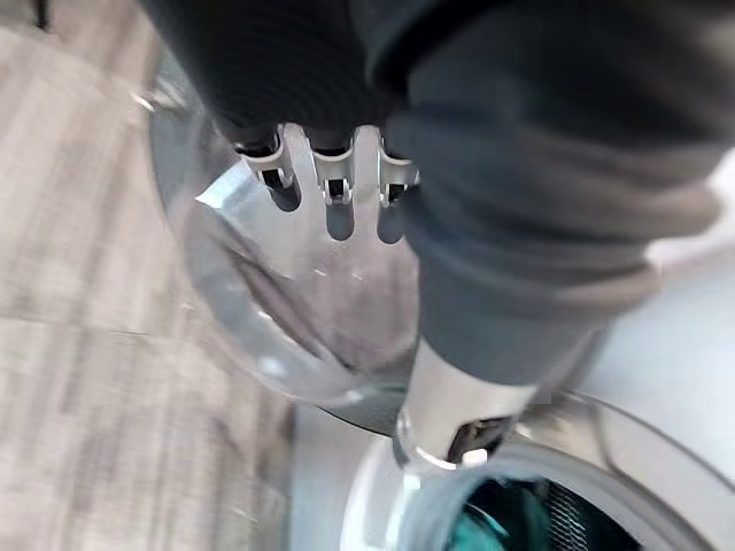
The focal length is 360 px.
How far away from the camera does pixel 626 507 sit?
249 mm

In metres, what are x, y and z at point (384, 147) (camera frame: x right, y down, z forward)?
(0.002, -0.038, 0.091)

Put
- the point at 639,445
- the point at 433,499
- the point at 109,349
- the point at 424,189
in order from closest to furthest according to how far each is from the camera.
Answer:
the point at 424,189, the point at 639,445, the point at 433,499, the point at 109,349

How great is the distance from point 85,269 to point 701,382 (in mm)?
695

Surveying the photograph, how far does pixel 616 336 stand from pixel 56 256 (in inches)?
26.50

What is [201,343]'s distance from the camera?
57.5 centimetres

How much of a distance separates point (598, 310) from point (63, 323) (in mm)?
620

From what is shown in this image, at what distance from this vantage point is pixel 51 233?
1.646ft

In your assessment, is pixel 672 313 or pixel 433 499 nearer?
pixel 672 313

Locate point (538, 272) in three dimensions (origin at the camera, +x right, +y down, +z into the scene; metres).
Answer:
(0.028, -0.004, 0.061)

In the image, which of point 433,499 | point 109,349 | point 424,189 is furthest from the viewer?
point 109,349

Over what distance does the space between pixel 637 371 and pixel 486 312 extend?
26.5 centimetres

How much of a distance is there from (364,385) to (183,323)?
38.5 centimetres

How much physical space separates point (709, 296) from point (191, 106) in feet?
1.333

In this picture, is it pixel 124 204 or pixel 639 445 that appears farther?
pixel 124 204

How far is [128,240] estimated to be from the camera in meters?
0.558

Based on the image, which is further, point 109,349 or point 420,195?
point 109,349

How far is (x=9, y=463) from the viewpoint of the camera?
40.9 cm

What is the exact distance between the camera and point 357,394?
1.097 ft

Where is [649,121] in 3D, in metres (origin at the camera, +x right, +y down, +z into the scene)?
(0.036, -0.023, 0.047)

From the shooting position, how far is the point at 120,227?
55.7 centimetres

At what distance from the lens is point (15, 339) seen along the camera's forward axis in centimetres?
44.7

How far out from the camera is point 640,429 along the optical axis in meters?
0.254
